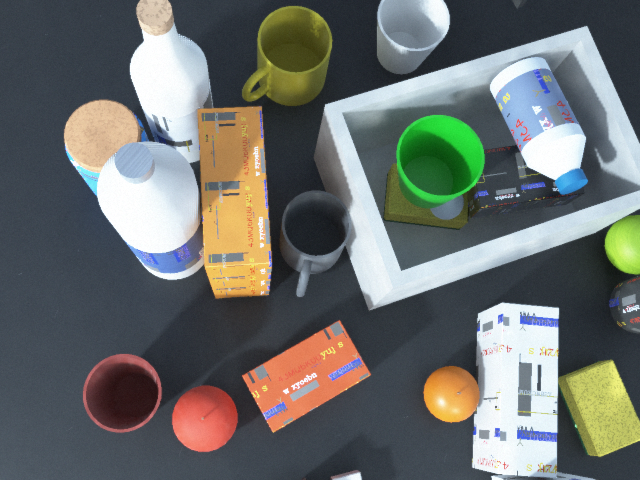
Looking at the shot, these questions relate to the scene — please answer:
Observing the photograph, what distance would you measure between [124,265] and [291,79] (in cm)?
29.1

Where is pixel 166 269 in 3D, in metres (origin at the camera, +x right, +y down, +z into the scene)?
(-0.168, 0.032, 0.856)

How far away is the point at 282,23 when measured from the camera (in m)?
0.937

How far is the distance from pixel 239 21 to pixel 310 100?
0.139 m

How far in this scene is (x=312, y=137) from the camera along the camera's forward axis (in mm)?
973

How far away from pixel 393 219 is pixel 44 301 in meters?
0.418

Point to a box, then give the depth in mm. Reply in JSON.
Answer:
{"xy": [234, 201], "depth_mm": 739}

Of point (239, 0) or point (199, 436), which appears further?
point (239, 0)

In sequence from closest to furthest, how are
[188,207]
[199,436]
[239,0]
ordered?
[188,207] → [199,436] → [239,0]

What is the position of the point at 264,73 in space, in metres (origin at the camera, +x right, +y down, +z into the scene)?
(-0.064, -0.191, 0.901)

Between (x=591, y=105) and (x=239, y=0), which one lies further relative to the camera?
(x=239, y=0)

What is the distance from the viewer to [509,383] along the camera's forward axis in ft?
2.709

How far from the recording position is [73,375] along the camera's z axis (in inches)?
34.98

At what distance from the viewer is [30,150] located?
0.941 m

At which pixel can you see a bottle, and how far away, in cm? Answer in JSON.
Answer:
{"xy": [170, 79], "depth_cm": 74.6}

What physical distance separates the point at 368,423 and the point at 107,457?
295mm

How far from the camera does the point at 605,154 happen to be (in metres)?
0.865

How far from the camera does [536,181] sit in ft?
2.807

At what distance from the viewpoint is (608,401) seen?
2.928ft
